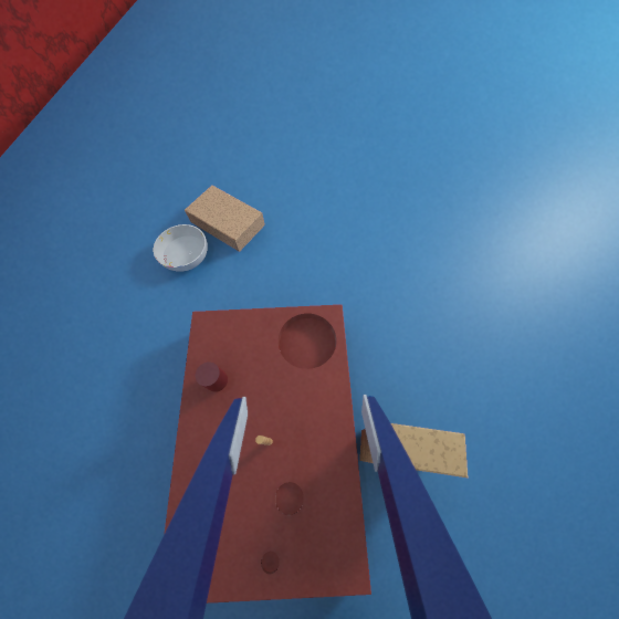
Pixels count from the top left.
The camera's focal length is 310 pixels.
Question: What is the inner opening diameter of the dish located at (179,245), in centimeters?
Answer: ~4.9cm

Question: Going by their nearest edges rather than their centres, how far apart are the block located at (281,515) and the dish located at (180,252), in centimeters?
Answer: ~6.0cm

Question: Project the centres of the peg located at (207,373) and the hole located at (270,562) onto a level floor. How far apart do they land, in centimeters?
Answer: ~11.4cm

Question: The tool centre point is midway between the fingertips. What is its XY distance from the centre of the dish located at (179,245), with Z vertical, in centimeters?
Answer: ~20.5cm

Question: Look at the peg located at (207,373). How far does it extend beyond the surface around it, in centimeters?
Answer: ~2.1cm

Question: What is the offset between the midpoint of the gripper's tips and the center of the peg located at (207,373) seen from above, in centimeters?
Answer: ~7.2cm

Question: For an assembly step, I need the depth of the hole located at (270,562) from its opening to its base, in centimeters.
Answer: ~0.3cm

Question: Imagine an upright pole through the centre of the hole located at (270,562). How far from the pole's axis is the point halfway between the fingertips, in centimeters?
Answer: ~8.0cm

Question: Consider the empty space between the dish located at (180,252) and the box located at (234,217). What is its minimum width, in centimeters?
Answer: ~0.8cm

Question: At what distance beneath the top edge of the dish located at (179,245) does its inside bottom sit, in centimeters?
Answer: ~1.2cm

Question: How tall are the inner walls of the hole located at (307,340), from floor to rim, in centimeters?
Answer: ~1.0cm

